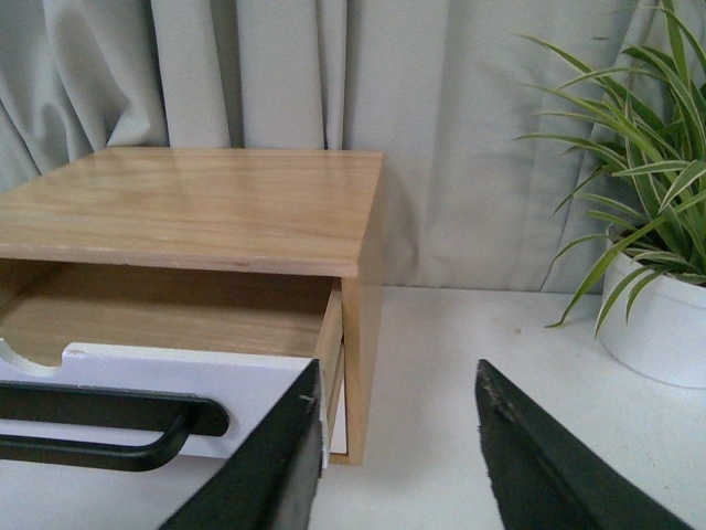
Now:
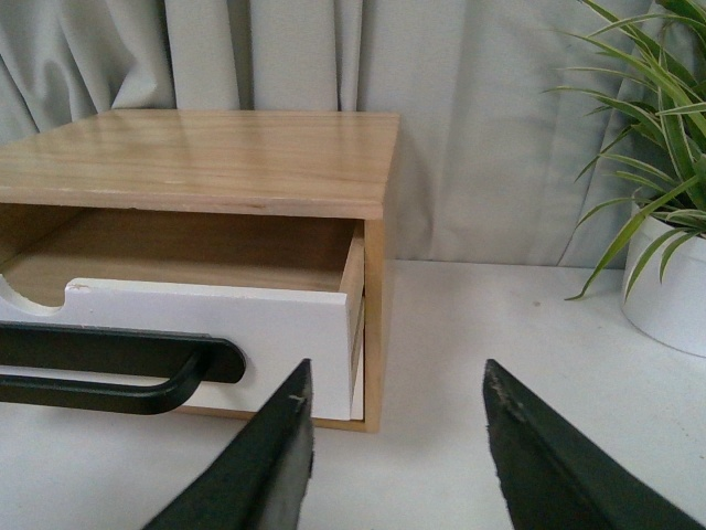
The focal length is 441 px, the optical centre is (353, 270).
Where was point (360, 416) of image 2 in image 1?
[343, 451]
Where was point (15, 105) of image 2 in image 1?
[15, 143]
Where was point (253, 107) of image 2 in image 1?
[243, 144]
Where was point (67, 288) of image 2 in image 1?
[64, 353]
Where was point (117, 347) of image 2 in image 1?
[111, 405]
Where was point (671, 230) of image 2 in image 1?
[640, 267]
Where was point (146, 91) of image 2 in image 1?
[140, 129]
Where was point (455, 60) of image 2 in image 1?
[435, 102]
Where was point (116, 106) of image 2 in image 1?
[111, 144]
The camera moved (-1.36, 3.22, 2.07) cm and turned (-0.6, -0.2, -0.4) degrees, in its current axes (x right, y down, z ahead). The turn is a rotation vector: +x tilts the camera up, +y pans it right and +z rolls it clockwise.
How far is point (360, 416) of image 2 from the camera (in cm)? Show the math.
Match in image 1: (343, 451)
Lens distortion: small
With the camera's turn undone = (343, 451) rotated by (0.6, 0.2, 0.4) degrees = (343, 446)
Shift in y = 446 - 416 = 30 px
Pixels from centre = 446 - 270 = 176 px
Depth = (focal length · move down - pixels from centre · move ahead) / shift = (441 · 3.22 - 176 · 2.07) / 30 = (1420.02 - 364.32) / 30 = 1055.7 / 30 = 35.2 cm
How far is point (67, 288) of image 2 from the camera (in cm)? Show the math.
Match in image 1: (64, 353)
Lens distortion: small
With the camera's turn undone = (64, 353) rotated by (0.6, 0.2, 0.4) degrees = (66, 346)
Shift in y = 346 - 288 = 58 px
Pixels from centre = 346 - 270 = 76 px
Depth = (focal length · move down - pixels from centre · move ahead) / shift = (441 · 3.22 - 76 · 2.07) / 58 = (1420.02 - 157.32) / 58 = 1262.7 / 58 = 21.8 cm
